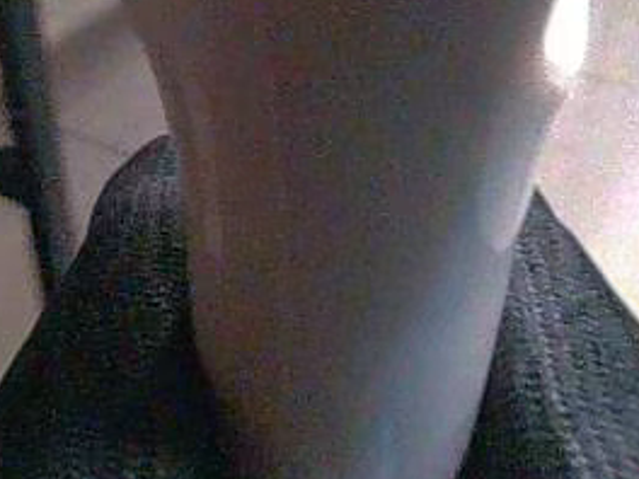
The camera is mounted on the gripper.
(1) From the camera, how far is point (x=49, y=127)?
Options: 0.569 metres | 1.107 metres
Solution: 0.569 metres
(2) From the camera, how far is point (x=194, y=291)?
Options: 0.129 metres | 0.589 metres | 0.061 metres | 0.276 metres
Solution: 0.061 metres
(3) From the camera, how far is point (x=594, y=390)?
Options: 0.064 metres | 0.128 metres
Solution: 0.064 metres
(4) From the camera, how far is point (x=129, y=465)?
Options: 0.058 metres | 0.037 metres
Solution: 0.058 metres
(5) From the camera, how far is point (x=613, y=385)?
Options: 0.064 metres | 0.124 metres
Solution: 0.064 metres
